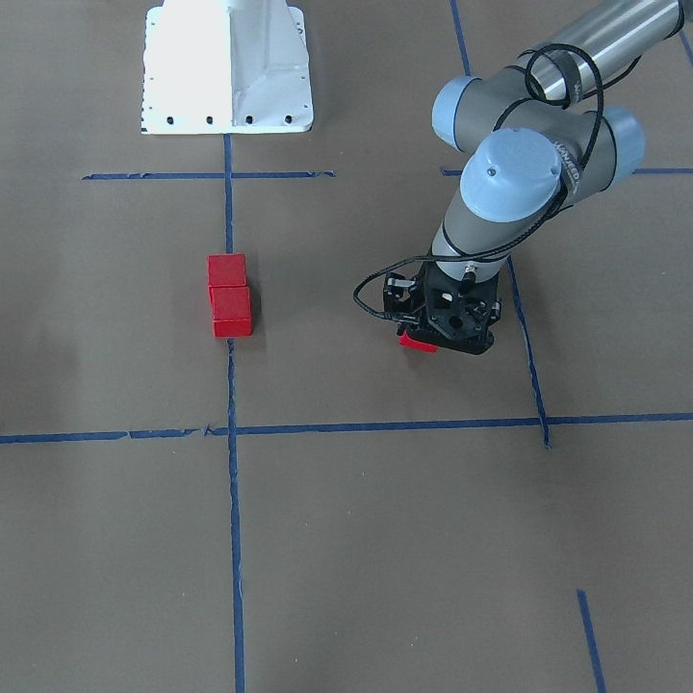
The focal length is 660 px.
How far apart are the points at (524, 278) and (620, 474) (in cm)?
29.4
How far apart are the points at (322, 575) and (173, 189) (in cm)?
57.9
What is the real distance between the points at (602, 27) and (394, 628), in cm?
70.1
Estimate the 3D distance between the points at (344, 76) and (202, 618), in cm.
84.5
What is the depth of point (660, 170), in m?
1.036
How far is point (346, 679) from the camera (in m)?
0.725
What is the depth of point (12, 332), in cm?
87.8
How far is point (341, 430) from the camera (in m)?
0.840
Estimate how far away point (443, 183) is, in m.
1.013
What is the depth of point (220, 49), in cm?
95.1
